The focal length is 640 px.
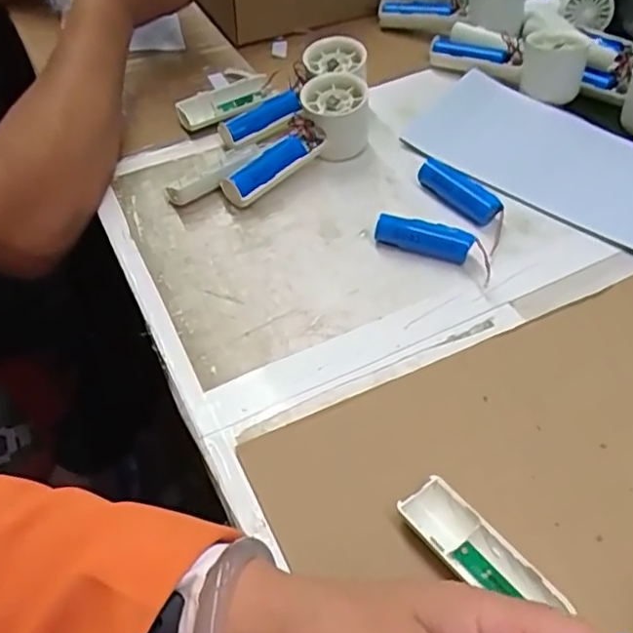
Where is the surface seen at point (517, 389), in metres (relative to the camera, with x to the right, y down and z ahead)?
(0.129, 0.047, 0.411)

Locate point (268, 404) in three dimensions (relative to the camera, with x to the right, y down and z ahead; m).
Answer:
(-0.030, 0.056, 0.405)

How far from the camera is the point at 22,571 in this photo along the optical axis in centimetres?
27.2

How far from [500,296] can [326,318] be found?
12.9 centimetres

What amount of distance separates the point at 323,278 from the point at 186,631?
277 mm

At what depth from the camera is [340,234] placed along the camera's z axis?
505 mm

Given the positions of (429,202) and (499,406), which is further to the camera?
(429,202)

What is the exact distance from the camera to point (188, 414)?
405 mm

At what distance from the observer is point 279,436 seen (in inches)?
15.58

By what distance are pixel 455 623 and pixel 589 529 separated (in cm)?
16.6

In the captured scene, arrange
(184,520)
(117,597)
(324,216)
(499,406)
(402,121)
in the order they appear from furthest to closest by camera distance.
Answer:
(402,121), (324,216), (499,406), (184,520), (117,597)

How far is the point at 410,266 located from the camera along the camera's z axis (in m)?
0.483

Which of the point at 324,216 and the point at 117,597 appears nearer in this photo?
the point at 117,597

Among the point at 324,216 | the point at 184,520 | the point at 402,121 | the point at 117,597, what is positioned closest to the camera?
the point at 117,597

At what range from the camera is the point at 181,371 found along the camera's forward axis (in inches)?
16.44

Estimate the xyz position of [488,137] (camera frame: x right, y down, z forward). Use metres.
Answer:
(0.160, -0.168, 0.595)

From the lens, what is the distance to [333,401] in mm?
406

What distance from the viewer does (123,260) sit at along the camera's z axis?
1.582 feet

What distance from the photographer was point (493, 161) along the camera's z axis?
597 millimetres

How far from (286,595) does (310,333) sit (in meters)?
0.216

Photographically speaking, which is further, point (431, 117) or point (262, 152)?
point (431, 117)

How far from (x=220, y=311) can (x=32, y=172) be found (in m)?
0.165

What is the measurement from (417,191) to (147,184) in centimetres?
22.6
